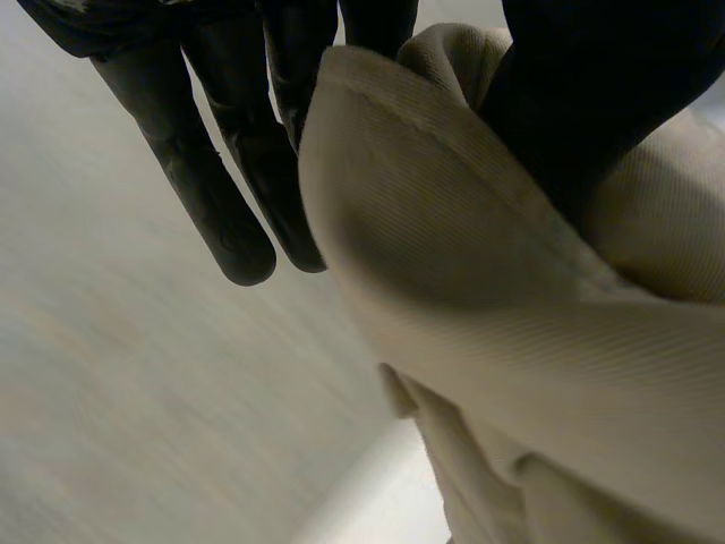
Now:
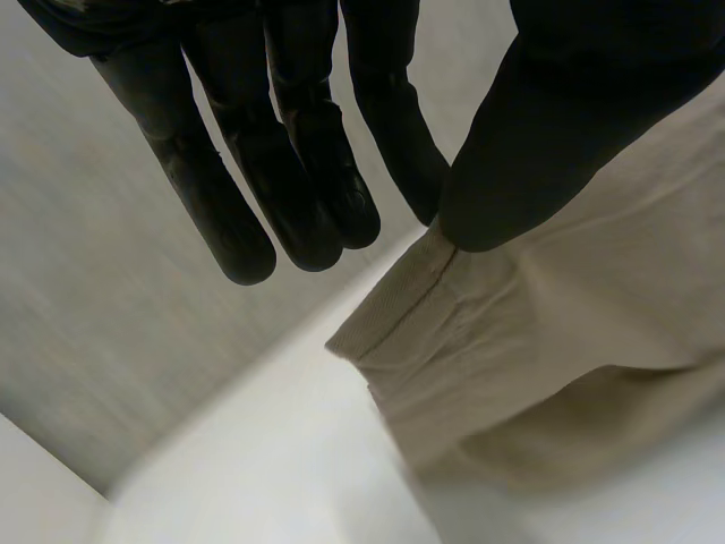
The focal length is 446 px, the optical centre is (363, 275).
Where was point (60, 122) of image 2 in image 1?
[65, 284]
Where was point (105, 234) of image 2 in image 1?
[121, 397]
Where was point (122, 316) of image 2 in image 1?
[146, 489]
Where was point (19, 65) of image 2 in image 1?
[20, 231]
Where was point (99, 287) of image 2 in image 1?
[117, 459]
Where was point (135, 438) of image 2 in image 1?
out of view
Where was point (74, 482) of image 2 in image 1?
out of view
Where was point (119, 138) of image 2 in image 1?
[129, 290]
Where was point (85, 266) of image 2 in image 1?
[100, 439]
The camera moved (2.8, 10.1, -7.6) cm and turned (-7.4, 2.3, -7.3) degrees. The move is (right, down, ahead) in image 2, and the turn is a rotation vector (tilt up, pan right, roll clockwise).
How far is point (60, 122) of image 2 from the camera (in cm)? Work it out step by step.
In image 1: (65, 284)
Lens distortion: small
Corrected for the turn = (65, 284) rotated by (7.4, -2.3, 7.3) degrees = (40, 185)
Shift in y = 185 - 122 = 63 px
Pixels from centre = 185 - 275 = -90 px
Depth = (focal length * move down - pixels from centre * move ahead) / shift = (446 * 10.1 - (-90) * (-7.6)) / 63 = (4504.6 - 684) / 63 = 3820.6 / 63 = 60.6 cm
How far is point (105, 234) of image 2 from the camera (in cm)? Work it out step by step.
In image 1: (121, 397)
Lens distortion: small
Corrected for the turn = (121, 397) rotated by (7.4, -2.3, 7.3) degrees = (93, 307)
Shift in y = 307 - 234 = 73 px
Pixels from centre = 307 - 275 = 32 px
Depth = (focal length * move down - pixels from centre * move ahead) / shift = (446 * 10.1 - 32 * (-7.6)) / 73 = (4504.6 - (-243.2)) / 73 = 4747.8 / 73 = 65.0 cm
